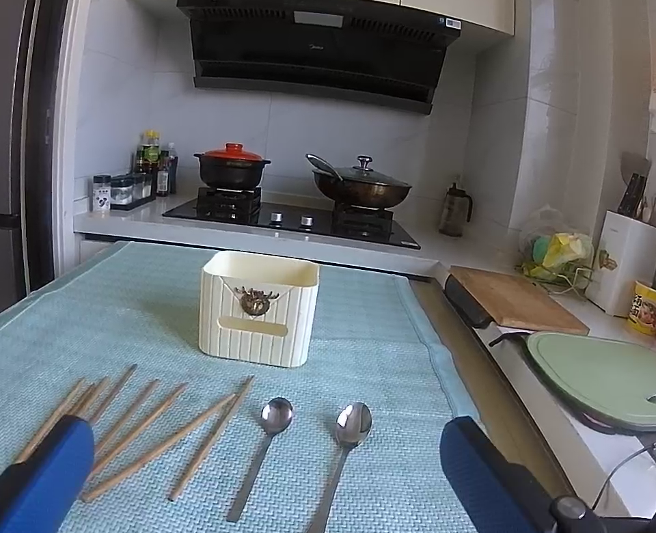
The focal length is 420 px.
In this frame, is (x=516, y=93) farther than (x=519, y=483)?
Yes

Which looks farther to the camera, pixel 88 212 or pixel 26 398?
pixel 88 212

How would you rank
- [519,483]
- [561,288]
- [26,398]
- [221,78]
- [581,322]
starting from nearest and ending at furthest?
[519,483]
[26,398]
[581,322]
[561,288]
[221,78]

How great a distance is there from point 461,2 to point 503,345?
3.479 ft

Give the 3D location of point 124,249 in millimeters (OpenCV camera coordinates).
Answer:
(-519, -50, 986)

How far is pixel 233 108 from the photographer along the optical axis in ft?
5.004

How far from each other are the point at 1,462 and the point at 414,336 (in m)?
0.676

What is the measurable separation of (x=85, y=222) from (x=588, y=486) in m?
1.261

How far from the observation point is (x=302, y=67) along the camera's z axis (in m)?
1.368

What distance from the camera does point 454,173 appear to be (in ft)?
5.270

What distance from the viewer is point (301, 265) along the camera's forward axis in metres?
0.664

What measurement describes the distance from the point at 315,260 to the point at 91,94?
823 mm

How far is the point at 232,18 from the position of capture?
1207mm

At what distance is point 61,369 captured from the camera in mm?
468

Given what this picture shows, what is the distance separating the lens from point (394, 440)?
0.466m

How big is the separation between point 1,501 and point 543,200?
4.339 ft

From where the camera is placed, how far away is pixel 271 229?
1151mm

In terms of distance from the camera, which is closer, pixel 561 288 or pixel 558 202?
pixel 561 288

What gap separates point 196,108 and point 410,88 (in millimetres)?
819

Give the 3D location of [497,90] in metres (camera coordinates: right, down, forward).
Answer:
(0.602, -0.605, 1.279)

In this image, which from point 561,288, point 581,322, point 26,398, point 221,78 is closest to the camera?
point 26,398

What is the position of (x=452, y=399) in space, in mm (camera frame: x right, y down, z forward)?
(185, 187, 568)

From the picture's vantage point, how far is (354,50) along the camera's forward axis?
1318mm
